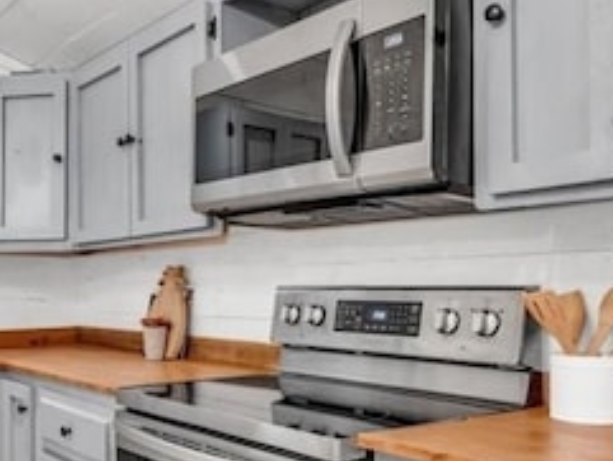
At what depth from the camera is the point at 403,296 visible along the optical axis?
2.04 metres

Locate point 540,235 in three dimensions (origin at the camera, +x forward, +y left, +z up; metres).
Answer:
(1.86, -0.50, -0.02)

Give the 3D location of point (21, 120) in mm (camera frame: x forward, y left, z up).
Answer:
(2902, 1143, 444)

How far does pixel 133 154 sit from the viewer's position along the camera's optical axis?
2.56 metres

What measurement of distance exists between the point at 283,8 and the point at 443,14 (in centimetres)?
78

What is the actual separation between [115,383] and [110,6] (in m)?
1.50

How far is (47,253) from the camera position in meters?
3.22

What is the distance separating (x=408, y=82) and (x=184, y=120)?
36.1 inches

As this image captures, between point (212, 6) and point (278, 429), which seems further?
point (212, 6)

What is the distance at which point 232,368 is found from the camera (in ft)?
8.33

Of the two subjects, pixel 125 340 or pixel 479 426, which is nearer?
pixel 479 426

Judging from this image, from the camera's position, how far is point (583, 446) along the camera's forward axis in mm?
1348

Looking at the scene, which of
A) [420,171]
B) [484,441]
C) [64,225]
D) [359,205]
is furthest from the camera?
[64,225]

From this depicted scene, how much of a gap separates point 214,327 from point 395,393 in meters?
0.91

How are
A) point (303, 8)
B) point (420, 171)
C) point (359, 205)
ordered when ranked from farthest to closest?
1. point (303, 8)
2. point (359, 205)
3. point (420, 171)

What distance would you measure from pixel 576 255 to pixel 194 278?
4.64ft

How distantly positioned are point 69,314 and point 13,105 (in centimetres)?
103

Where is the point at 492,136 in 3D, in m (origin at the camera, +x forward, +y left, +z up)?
(1.62, -0.34, 0.18)

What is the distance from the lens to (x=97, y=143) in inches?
108

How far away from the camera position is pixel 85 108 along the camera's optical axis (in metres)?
2.84

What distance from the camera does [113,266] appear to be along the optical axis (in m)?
3.20

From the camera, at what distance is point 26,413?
8.03 ft

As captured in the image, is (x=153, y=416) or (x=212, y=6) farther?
(x=212, y=6)
